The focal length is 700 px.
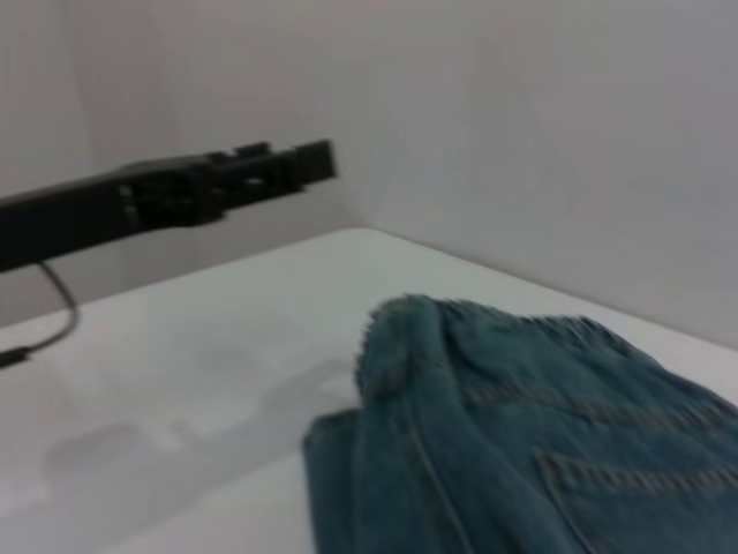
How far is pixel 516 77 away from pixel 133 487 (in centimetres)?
36.2

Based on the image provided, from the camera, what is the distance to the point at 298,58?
0.699 m

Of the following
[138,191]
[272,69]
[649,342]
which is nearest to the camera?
[138,191]

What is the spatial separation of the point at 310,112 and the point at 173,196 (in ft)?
1.477

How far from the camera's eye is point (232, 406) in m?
0.410

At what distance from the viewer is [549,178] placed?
0.502 metres

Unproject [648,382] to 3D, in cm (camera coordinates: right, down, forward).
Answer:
(13.9, 5.3, 36.0)

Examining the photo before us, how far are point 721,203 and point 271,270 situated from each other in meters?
0.358

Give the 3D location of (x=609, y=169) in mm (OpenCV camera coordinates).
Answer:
(153, -72, 461)

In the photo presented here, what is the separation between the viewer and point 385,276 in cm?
57.7

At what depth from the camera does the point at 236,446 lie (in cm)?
37.4

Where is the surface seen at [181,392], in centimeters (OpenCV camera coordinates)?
(-11.9, 7.0, 43.0)

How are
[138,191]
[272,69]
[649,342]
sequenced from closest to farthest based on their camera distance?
[138,191] → [649,342] → [272,69]

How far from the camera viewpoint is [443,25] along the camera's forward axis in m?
0.538

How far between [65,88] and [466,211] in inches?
24.51

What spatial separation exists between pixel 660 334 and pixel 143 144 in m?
0.732

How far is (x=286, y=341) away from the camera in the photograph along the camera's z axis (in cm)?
48.4

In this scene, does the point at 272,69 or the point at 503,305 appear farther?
the point at 272,69

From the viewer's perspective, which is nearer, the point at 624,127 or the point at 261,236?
the point at 624,127

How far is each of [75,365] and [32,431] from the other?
7.8 cm

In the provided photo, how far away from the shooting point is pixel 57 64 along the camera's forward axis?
909 millimetres

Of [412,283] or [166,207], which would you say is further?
[412,283]

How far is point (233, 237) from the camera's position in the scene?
2.954 feet
